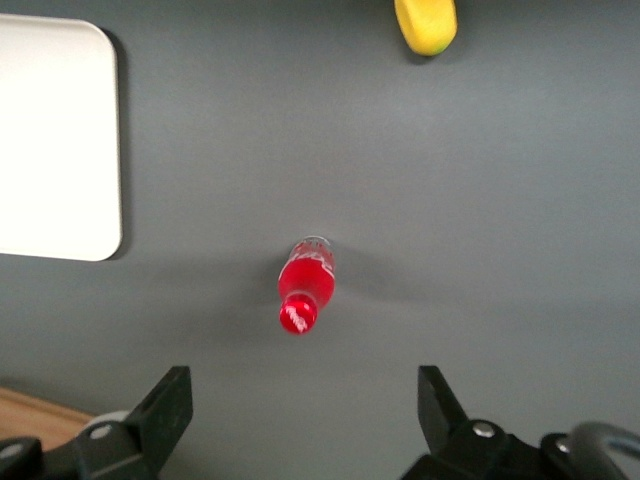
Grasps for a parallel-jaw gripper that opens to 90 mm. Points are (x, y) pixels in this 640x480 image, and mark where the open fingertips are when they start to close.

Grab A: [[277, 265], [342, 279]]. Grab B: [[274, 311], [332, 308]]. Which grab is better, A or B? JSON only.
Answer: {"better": "B", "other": "misses"}

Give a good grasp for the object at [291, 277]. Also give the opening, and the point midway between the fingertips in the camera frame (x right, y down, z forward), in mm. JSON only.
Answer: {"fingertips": [[272, 286], [337, 301]], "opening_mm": 52, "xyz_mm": [-15, 42, 301]}

